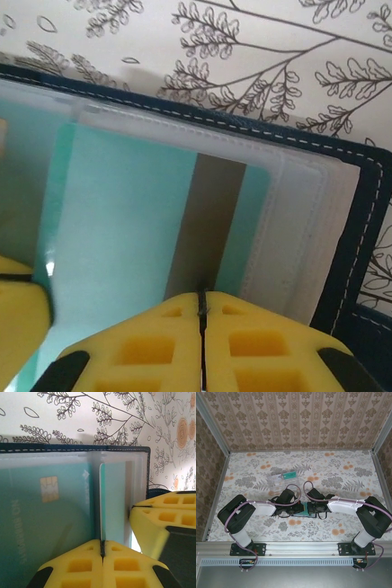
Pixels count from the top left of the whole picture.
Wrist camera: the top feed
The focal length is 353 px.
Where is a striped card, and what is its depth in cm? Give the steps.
Pixel: (133, 213)
Endpoints: (43, 213), (246, 261)
Apparent size = √((246 - 43)² + (261 - 213)²) = 209 px
True size ≈ 5.5 cm
Distance = focal length × true size / apparent size = 353 × 5.5 / 209 = 9.3 cm
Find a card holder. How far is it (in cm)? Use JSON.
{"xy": [365, 231], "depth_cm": 8.9}
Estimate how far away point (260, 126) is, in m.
0.092
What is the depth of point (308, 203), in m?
0.089
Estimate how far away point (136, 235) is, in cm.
9.2
